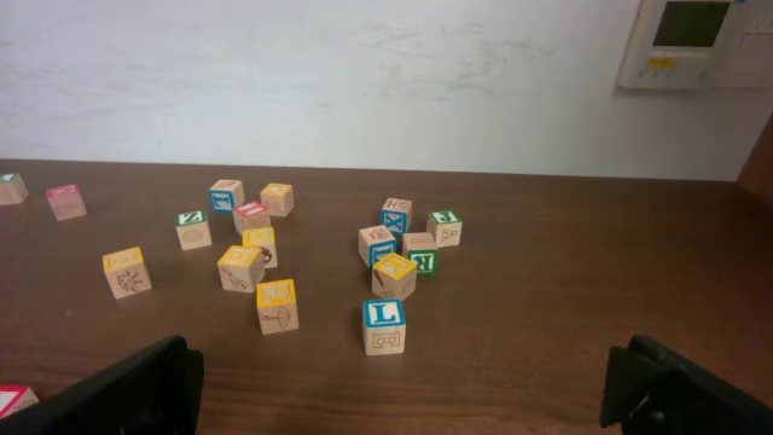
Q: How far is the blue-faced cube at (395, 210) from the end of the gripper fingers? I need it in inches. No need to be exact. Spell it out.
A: Fifteen inches
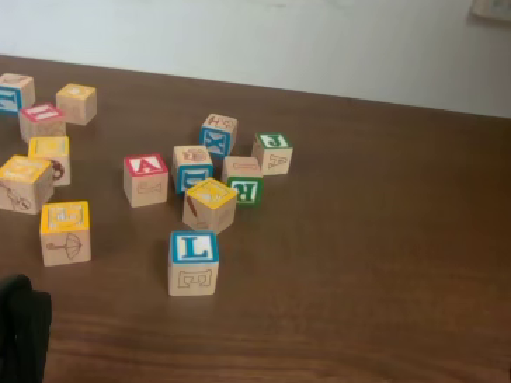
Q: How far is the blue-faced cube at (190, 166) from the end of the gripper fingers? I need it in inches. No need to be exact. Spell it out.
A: Twelve inches
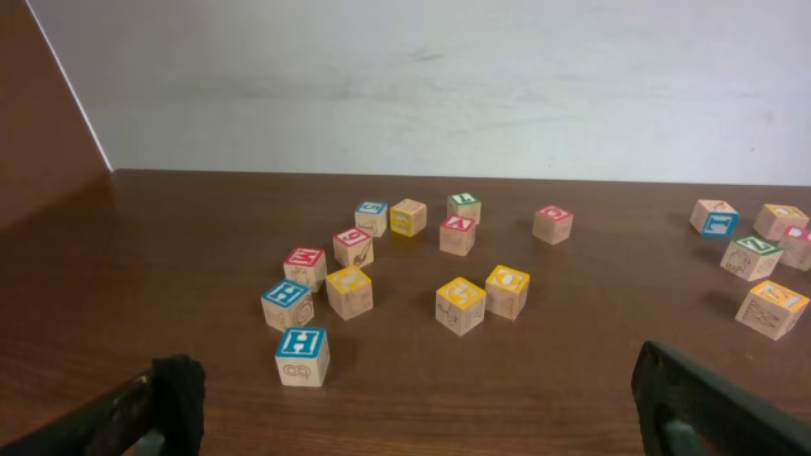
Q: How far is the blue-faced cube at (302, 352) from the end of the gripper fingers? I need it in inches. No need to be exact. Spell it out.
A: Eight inches
